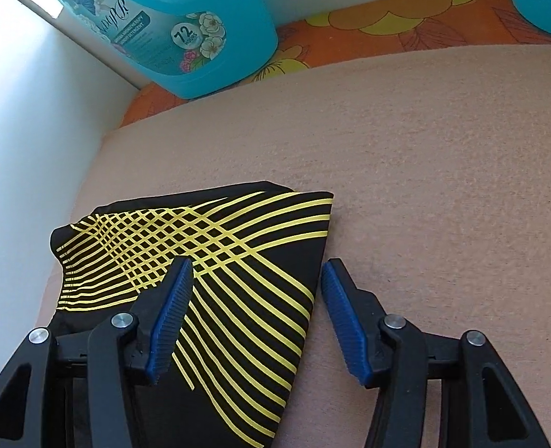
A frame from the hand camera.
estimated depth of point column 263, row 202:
14.8 centimeters
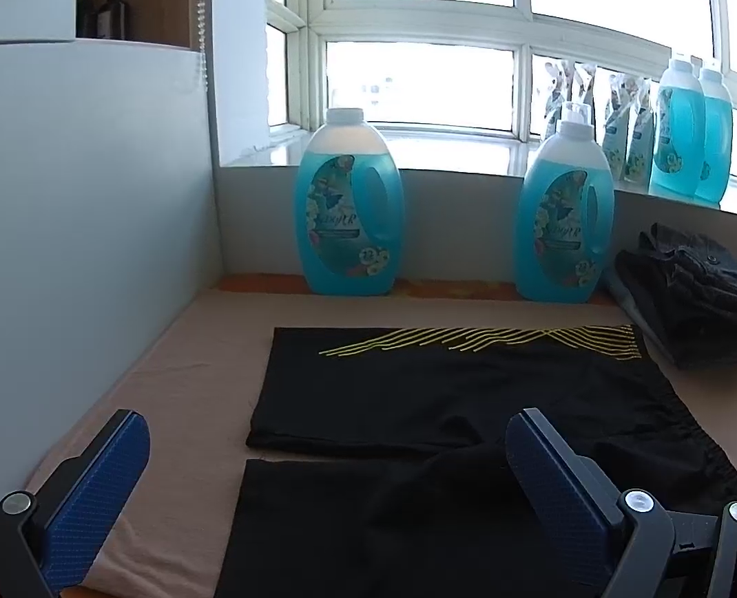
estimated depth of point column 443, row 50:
122.1 centimeters
